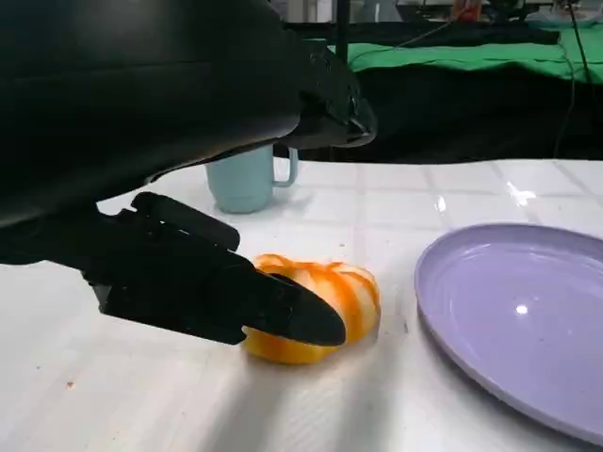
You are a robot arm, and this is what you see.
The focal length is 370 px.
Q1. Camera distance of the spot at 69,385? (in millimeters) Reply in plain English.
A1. The range from the camera to the spot at 69,385 is 230 millimeters.

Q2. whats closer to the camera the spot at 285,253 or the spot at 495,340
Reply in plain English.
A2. Between the spot at 285,253 and the spot at 495,340, the one closer to the camera is the spot at 495,340.

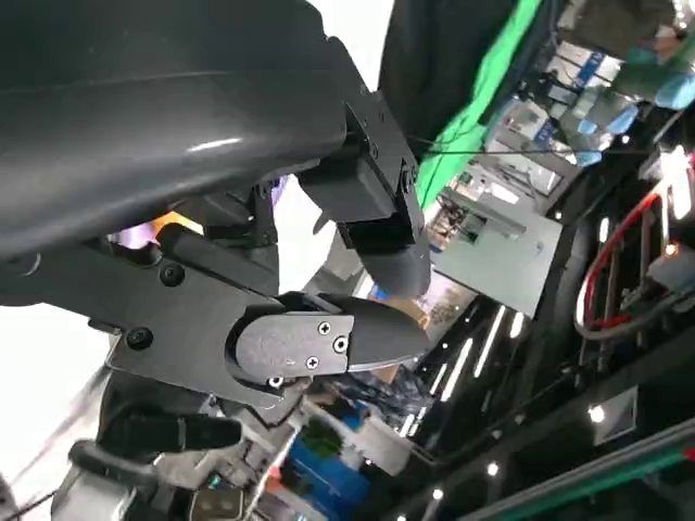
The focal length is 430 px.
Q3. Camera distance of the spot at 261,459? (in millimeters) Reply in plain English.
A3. The range from the camera to the spot at 261,459 is 4207 millimeters.

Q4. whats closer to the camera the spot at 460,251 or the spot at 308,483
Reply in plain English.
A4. Between the spot at 460,251 and the spot at 308,483, the one closer to the camera is the spot at 460,251.

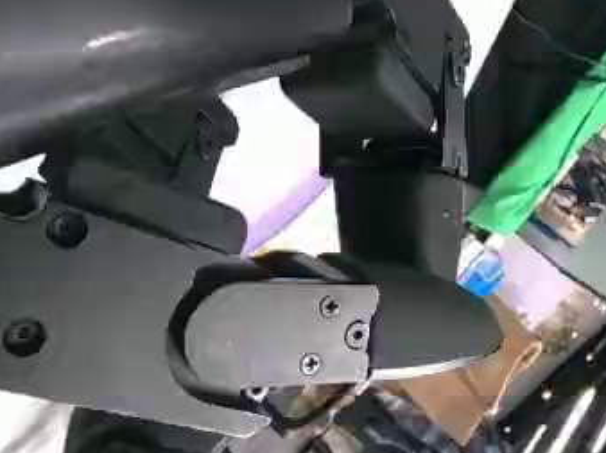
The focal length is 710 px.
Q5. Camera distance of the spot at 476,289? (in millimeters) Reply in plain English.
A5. The range from the camera to the spot at 476,289 is 1467 millimeters.

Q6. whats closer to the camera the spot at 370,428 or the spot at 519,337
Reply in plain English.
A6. Between the spot at 370,428 and the spot at 519,337, the one closer to the camera is the spot at 519,337.

